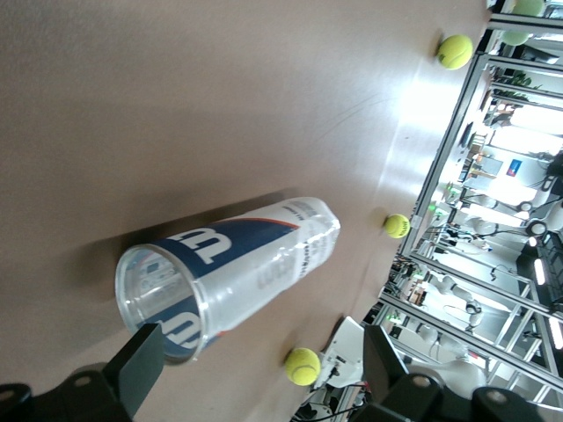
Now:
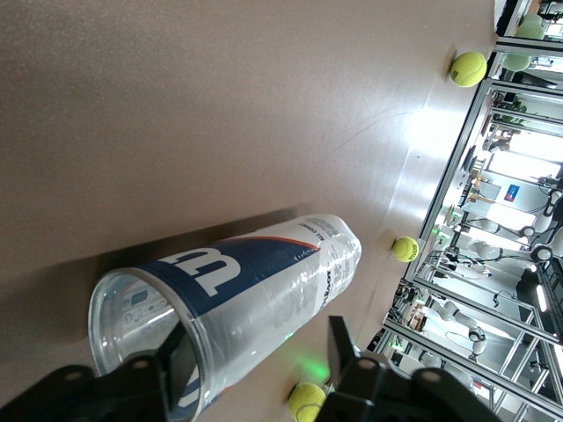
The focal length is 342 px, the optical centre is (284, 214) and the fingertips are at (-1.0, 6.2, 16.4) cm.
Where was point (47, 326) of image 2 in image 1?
[87, 288]
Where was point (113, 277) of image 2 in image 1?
[133, 251]
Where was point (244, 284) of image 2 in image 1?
[233, 255]
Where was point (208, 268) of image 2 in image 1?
[205, 243]
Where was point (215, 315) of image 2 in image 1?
[211, 277]
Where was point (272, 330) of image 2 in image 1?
[256, 291]
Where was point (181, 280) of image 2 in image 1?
[185, 253]
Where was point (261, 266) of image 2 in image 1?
[247, 242]
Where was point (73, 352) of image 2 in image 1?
[105, 308]
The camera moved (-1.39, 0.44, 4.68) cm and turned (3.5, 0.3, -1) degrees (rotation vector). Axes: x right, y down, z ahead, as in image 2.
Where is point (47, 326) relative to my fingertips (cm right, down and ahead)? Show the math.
In image 1: (87, 288)
Lens distortion: small
With the camera's turn undone = (87, 288) rotated by (-3.5, -0.3, 1) degrees = (80, 307)
Disparity in x = 80 - 47 = 33 px
Pixels from centre = 80 - 284 = -204 px
Depth = (focal length * move right - pixels from centre * move ahead) / disparity = (342 * (-1.39) - (-204) * 4.68) / 33 = (-475.38 - (-954.72)) / 33 = 479.34 / 33 = 14.5 cm
Right of the camera = (x - centre x) * depth / focal length = (47 - 284) * 14.5 / 342 = -10.0 cm
Down from the camera = (y - centre y) * depth / focal length = (326 - 214) * 14.5 / 342 = 4.7 cm
From the fingertips = (right, down, depth) - fingertips = (-10.0, 4.7, 14.5) - (-1.0, 6.2, 16.4) = (-9.0, -1.5, -1.9) cm
Between the fingers? no
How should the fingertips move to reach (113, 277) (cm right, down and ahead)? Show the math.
In image 1: (133, 251)
Lens distortion: small
With the camera's turn undone = (133, 251) rotated by (-3.5, -0.3, 1) degrees = (129, 270)
Disparity in x = 129 - 113 = 16 px
Pixels from centre = 129 - 284 = -155 px
Depth = (focal length * move right - pixels from centre * move ahead) / disparity = (342 * (-1.39) - (-155) * 4.68) / 16 = (-475.38 - (-725.4)) / 16 = 250.02 / 16 = 15.6 cm
Right of the camera = (x - centre x) * depth / focal length = (113 - 284) * 15.6 / 342 = -7.8 cm
Down from the camera = (y - centre y) * depth / focal length = (277 - 214) * 15.6 / 342 = 2.9 cm
From the fingertips = (right, down, depth) - fingertips = (-7.8, 2.9, 15.6) - (-1.0, 6.2, 16.4) = (-6.8, -3.3, -0.8) cm
Between the fingers? no
